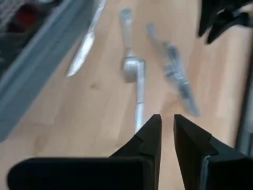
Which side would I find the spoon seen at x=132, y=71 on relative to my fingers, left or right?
left
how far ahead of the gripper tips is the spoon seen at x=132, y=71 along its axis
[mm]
324
